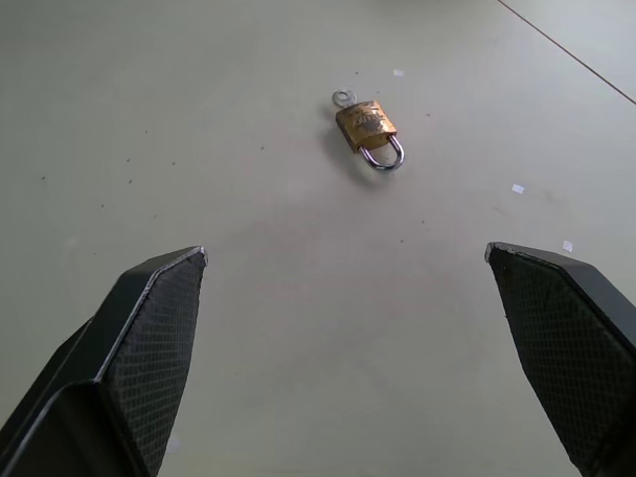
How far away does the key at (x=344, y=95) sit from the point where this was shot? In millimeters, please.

215 millimeters

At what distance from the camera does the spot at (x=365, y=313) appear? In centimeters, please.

14.9 centimeters

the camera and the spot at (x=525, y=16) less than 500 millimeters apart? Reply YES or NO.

YES

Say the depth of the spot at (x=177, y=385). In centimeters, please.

7.9 centimeters

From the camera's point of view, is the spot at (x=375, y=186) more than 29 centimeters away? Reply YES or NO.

NO

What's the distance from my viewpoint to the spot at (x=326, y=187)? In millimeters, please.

185 millimeters

